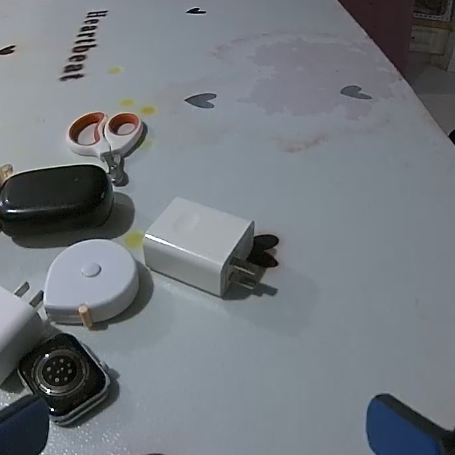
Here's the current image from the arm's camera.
The black case at (x=55, y=202) lands on which side, left or right, if the image is flipped top-to-bottom? -> left
After exchanging the two side halves of this picture, would the right half contain the smartwatch? -> yes
